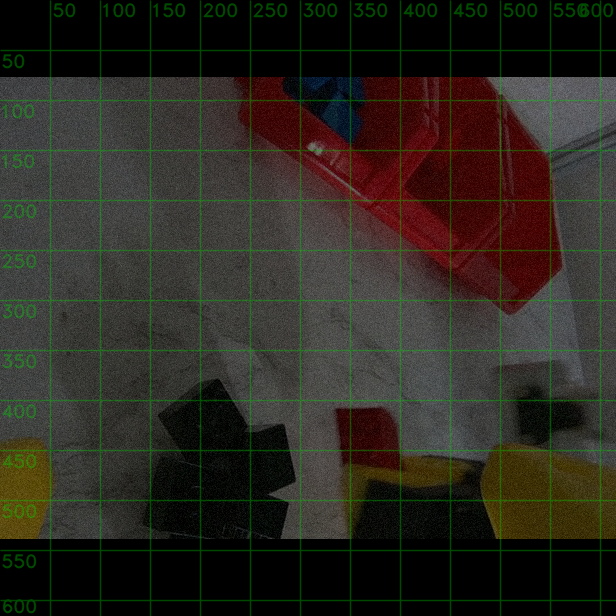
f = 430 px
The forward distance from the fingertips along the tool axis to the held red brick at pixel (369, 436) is 125 millimetres.
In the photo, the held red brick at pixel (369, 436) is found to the right of the gripper.
